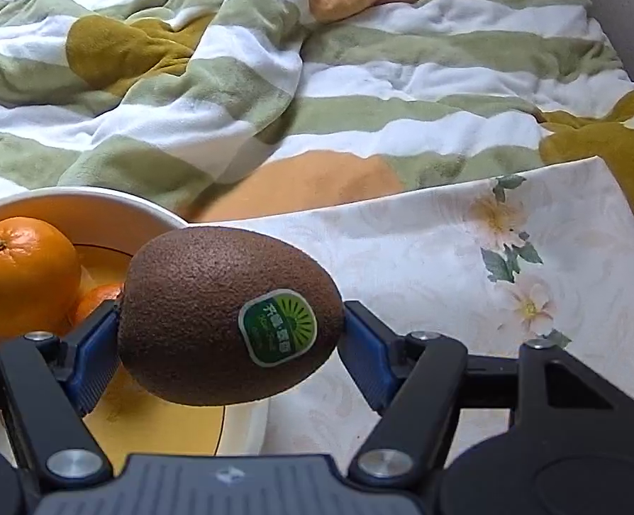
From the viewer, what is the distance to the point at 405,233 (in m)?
0.29

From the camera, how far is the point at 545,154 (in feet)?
1.54

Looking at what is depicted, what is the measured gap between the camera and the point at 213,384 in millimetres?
118

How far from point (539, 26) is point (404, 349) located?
27.39 inches

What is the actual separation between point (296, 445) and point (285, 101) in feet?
1.35

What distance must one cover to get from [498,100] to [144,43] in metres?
0.41

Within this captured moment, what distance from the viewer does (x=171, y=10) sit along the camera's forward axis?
646 mm

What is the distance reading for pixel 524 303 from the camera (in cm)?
26.1

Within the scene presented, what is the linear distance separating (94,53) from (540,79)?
55.1cm

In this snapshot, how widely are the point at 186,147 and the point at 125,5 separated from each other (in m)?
0.35

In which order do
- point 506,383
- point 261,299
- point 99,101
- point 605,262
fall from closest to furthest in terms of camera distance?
1. point 506,383
2. point 261,299
3. point 605,262
4. point 99,101

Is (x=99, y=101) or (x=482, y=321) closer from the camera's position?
(x=482, y=321)

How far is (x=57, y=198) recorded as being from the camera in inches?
9.19

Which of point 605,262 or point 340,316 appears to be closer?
point 340,316

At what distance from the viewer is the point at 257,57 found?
52.8 centimetres

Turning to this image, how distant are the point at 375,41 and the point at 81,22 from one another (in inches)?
14.66

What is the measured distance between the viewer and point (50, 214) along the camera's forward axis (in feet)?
0.78

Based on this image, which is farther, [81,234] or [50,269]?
[81,234]

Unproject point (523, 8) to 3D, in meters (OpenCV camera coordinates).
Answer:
(0.314, -0.343, 0.666)

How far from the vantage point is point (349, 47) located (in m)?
0.63

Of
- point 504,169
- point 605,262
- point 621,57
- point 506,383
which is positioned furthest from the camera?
point 621,57

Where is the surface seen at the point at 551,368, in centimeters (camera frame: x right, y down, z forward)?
(4.3, 2.1, 8.9)

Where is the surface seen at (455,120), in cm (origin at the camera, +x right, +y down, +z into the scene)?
(14.5, -13.5, 51.5)
